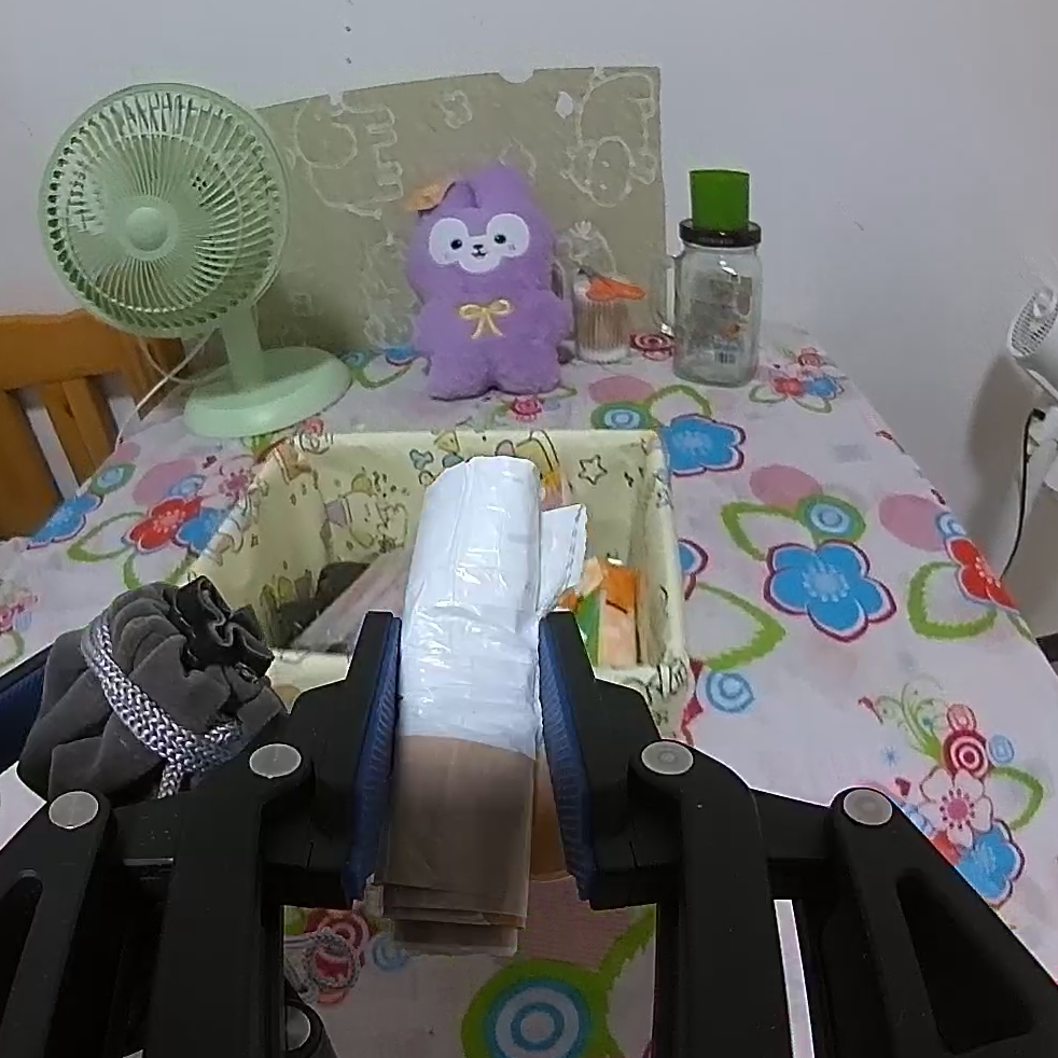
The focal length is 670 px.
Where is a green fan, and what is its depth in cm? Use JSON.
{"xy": [163, 192], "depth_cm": 42.6}
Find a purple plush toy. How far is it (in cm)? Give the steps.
Location: (492, 322)
Edges: (414, 289), (550, 275)
Span in the image = sqrt((550 - 414)^2 + (289 - 275)^2) = 137 px
Real span ≈ 12.3 cm
Depth = focal length * real span / span in the image = 670 * 12.3 / 137 = 60.2 cm
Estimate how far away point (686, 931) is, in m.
0.050
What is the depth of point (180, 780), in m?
0.099
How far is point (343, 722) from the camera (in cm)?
8.6
